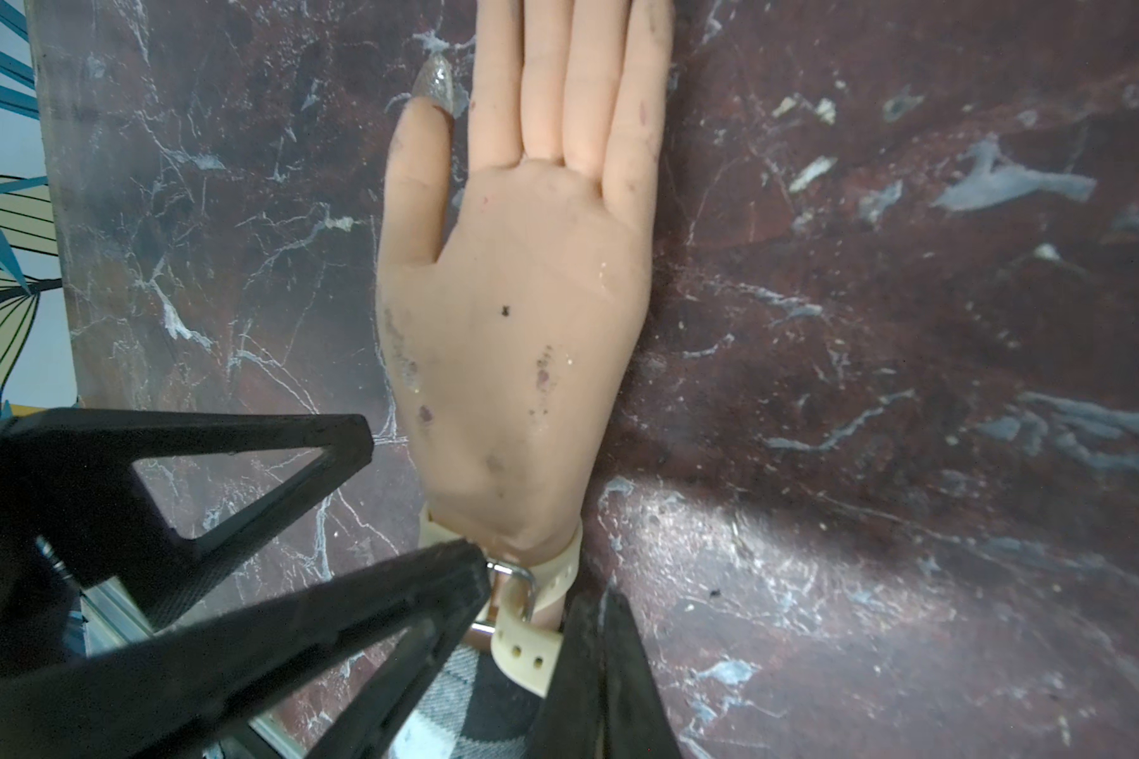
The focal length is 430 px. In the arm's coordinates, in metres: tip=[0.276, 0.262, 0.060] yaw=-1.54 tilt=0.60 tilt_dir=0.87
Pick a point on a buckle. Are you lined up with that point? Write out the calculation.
Buckle: pixel (517, 573)
Going straight down, the gripper lands at: (670, 528)
Error right in the picture: about -0.029 m
Error up in the picture: about -0.002 m
Picture right, in the arm's axes = (cos(yaw), sin(yaw)) = (cos(-1.54), sin(-1.54)) = (0.031, -1.000)
Picture up, in the arm's axes = (-sin(yaw), cos(yaw)) = (1.000, 0.031)
Move = error right * picture right + error up * picture up = -0.029 * (0.031, -1.000) + (-0.002) * (1.000, 0.031) = (-0.003, 0.029) m
New position = tip + move = (0.276, 0.262) + (-0.003, 0.029) = (0.273, 0.291) m
Distance to move = sqrt((-0.003)^2 + 0.029^2) = 0.029 m
Lined up (within 0.02 m)? 0.029 >= 0.02, so no
